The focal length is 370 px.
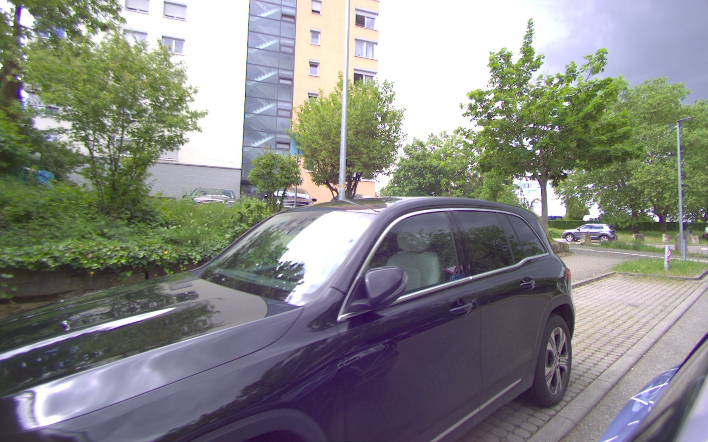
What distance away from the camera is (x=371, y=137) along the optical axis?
367 inches

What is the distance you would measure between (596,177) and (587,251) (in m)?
33.2

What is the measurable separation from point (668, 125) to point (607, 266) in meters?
36.9

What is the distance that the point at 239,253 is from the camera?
2.76 metres

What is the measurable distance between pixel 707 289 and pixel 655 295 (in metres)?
1.90

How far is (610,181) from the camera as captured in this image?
138ft

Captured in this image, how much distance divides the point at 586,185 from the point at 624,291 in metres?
46.8

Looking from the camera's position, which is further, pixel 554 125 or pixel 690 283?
pixel 554 125

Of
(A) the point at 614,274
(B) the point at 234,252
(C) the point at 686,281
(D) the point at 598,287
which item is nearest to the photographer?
(B) the point at 234,252

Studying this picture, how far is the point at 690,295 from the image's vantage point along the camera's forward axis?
23.7ft

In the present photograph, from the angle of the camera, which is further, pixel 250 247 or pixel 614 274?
pixel 614 274

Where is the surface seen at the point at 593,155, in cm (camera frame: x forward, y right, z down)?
(1772, 1182, -287)

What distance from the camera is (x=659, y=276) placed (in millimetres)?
9607

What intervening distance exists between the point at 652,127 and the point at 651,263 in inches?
1476

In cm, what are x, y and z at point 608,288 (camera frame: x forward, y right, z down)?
(785, 556, 149)

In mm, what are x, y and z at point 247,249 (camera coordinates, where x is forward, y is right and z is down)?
(2752, -761, 240)

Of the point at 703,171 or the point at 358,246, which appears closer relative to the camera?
the point at 358,246

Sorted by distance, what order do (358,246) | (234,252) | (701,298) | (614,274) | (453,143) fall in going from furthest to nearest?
(453,143), (614,274), (701,298), (358,246), (234,252)

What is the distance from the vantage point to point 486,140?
1600 cm

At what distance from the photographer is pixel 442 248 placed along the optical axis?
352 cm

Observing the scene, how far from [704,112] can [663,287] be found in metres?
45.2

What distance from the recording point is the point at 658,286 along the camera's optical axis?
27.2 feet

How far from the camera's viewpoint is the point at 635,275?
985 cm
